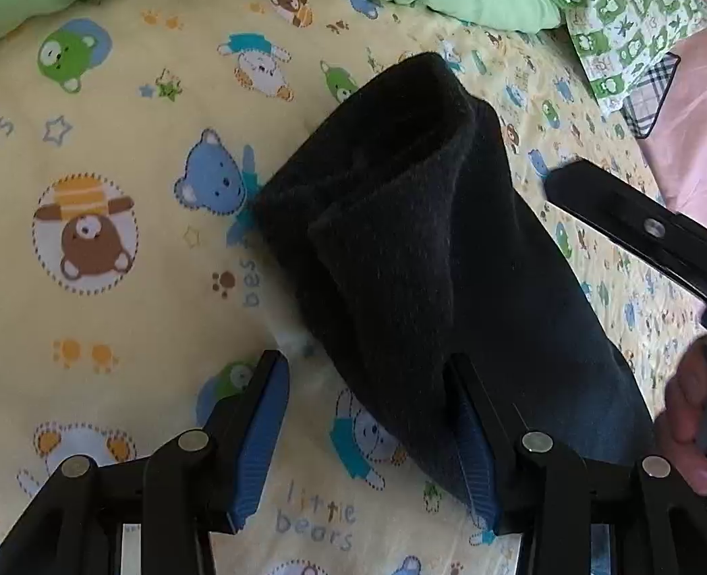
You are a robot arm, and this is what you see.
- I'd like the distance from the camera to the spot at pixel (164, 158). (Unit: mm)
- 118 millimetres
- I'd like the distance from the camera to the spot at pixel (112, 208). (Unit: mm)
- 104 millimetres
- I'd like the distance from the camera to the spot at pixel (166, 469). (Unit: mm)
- 70 millimetres
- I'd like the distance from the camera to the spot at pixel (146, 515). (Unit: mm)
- 58 millimetres
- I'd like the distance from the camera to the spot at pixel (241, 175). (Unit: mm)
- 137 millimetres
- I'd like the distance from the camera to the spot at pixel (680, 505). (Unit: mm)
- 52 millimetres
